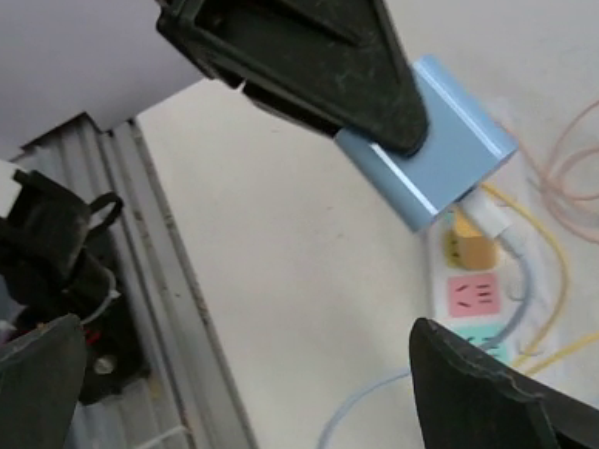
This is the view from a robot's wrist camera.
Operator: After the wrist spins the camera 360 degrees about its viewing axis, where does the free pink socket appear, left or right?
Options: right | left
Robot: right
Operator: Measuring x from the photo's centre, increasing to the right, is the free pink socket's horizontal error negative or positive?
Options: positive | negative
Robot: positive
